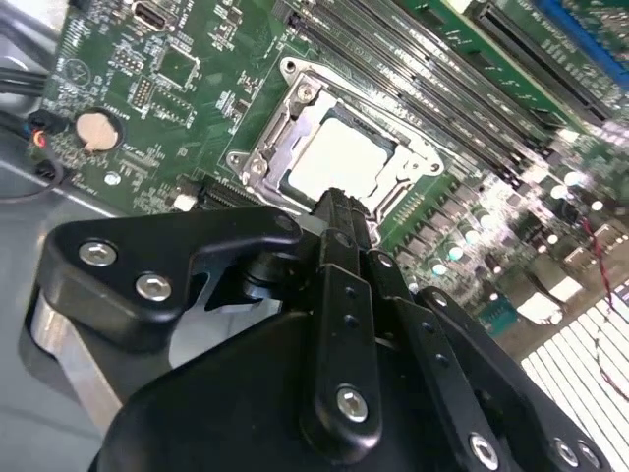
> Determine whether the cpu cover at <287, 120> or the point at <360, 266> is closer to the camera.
The nearer one is the point at <360, 266>.
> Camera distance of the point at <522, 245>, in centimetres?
The point at <522, 245> sits about 24.3 cm away.
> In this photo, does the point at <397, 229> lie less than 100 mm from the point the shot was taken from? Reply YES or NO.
NO
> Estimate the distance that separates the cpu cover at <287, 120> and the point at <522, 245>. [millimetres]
Close to 165 mm.
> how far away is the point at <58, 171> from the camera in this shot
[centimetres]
The point at <58, 171> sits about 19.8 cm away.
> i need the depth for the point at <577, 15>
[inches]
Close to 6.5 in.
